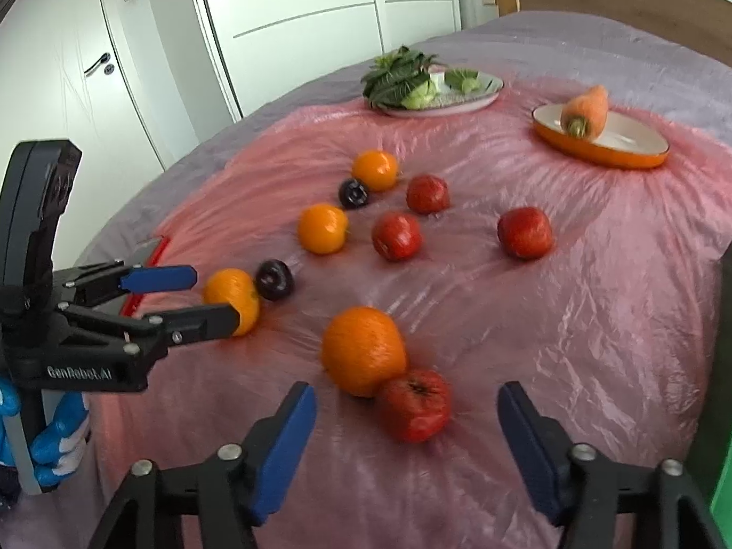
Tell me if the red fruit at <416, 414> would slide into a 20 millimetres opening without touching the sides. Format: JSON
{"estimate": false}
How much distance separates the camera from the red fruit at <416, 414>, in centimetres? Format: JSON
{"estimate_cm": 12.5}
